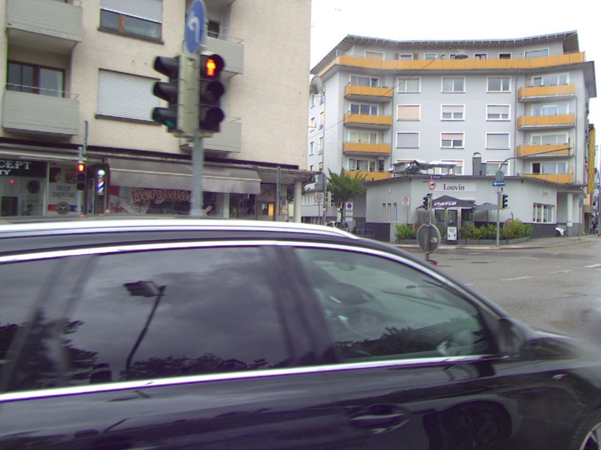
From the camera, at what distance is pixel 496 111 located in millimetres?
51890

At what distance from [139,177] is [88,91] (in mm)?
3204

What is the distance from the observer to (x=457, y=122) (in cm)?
5218

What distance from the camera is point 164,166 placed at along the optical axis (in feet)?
58.7

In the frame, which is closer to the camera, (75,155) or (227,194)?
(75,155)

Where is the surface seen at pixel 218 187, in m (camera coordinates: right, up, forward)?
(-3.26, 1.40, 20.02)

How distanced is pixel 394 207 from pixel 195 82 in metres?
34.8

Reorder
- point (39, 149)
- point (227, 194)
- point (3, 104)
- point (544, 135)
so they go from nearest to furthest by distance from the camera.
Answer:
1. point (3, 104)
2. point (39, 149)
3. point (227, 194)
4. point (544, 135)

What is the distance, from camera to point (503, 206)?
35966 mm

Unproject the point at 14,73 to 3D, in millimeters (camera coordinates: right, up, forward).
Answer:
(-9449, 4806, 16575)

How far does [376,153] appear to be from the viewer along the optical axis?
52.6 meters

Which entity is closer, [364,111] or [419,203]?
[419,203]

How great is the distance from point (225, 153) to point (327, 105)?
36182mm

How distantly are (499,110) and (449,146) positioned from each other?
623 cm

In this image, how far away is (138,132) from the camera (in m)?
17.9

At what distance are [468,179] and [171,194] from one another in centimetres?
2398

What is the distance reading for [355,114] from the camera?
51.1 meters

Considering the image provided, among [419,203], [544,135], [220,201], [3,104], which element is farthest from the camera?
[544,135]

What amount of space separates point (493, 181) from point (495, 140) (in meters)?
22.8

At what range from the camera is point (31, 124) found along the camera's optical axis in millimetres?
15066

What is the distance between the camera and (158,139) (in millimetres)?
18309

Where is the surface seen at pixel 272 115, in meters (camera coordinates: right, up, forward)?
(-1.15, 4.38, 20.96)

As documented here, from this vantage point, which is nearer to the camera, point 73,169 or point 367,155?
point 73,169
